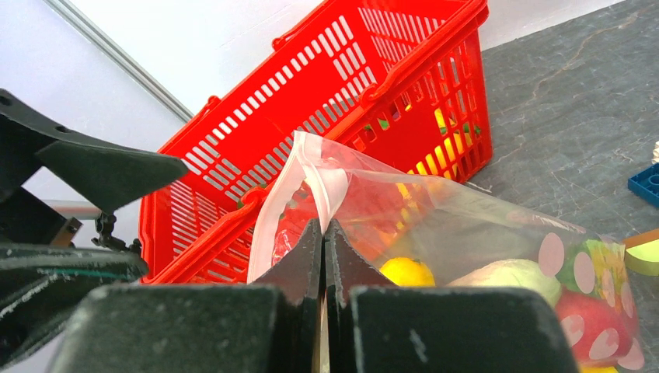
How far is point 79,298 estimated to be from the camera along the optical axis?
0.16 m

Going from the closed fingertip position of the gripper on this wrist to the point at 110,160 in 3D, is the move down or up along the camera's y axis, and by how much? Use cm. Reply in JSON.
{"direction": "up", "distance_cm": 3.5}

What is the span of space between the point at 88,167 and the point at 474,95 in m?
0.38

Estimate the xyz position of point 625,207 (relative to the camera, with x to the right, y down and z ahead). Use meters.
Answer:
(0.318, 0.021, 0.356)

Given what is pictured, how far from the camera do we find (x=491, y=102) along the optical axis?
544 millimetres

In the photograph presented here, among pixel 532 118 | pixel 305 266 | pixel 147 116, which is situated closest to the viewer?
pixel 305 266

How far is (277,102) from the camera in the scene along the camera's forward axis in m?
0.58

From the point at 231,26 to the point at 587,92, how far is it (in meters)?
0.69

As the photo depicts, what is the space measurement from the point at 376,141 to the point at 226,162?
0.35 m

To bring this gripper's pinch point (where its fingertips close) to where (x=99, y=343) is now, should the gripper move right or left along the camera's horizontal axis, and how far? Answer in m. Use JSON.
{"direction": "left", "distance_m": 0.019}

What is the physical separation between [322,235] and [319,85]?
0.51m

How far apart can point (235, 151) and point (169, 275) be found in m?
0.31

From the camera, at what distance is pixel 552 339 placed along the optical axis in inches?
1.21

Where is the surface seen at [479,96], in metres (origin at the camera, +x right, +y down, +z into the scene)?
(0.175, -0.105, 0.387)

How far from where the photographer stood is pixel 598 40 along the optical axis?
1.650ft

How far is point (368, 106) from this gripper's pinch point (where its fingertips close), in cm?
18.9

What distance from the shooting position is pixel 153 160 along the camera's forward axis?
0.23 metres

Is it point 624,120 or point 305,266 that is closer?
point 305,266

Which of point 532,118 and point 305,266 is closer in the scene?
point 305,266

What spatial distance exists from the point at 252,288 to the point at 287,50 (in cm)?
56.7

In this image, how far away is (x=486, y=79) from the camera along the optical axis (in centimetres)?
58.2

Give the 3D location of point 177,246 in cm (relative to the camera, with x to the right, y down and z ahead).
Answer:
(-18.6, 7.3, 41.4)

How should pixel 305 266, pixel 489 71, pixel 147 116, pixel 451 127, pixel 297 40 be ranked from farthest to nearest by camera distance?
pixel 147 116 > pixel 489 71 > pixel 297 40 > pixel 451 127 > pixel 305 266

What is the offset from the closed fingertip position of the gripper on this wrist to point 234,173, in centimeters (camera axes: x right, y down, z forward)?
(-16.9, -4.2, 46.3)

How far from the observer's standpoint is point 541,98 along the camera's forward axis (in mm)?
497

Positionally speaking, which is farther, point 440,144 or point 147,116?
point 147,116

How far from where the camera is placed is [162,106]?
3.187 feet
